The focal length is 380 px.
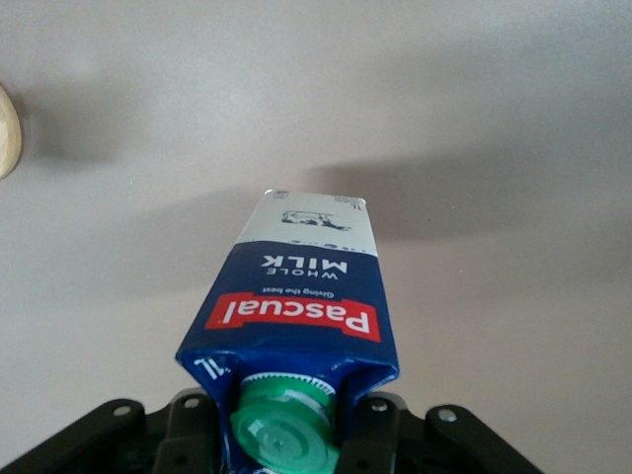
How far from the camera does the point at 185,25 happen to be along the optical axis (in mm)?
329

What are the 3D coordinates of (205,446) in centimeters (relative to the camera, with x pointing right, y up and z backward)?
(-2.7, -4.8, -8.9)

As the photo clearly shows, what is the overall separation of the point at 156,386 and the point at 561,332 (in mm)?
492

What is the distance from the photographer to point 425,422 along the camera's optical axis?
0.114m

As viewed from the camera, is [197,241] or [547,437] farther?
[547,437]

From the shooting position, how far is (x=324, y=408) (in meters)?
0.111

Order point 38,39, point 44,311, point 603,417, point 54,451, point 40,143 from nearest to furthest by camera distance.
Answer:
point 54,451 < point 38,39 < point 40,143 < point 44,311 < point 603,417

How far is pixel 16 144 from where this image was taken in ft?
1.197

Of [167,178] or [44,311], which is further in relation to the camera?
[44,311]

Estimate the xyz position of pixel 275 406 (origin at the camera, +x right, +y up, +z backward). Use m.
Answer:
(-0.012, -0.046, -0.105)

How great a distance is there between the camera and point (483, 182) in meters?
0.371

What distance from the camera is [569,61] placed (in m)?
0.329

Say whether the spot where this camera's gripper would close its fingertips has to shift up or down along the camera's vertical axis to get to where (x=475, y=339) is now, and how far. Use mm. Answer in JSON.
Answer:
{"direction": "down", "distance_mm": 51}

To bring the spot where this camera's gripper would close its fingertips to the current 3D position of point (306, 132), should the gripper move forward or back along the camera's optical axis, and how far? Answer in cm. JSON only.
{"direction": "forward", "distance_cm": 19.5}

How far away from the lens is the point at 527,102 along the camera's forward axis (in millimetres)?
342

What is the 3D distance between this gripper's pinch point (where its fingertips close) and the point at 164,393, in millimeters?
396

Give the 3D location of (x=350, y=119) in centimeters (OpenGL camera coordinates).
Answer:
(2.9, 11.2, -35.4)

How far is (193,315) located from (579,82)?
0.450 metres

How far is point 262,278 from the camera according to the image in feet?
0.464

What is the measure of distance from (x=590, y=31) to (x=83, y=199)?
1.625ft

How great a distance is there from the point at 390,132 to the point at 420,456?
0.301 meters

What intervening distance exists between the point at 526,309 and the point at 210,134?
15.03 inches

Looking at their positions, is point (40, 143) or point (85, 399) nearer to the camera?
point (40, 143)

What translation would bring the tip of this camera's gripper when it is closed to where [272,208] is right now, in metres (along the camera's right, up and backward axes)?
(-0.016, 0.080, -0.050)

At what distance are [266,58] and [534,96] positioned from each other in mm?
242

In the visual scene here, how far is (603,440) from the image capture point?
0.491m

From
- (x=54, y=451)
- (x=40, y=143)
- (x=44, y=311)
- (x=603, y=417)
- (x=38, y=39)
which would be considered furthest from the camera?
(x=603, y=417)
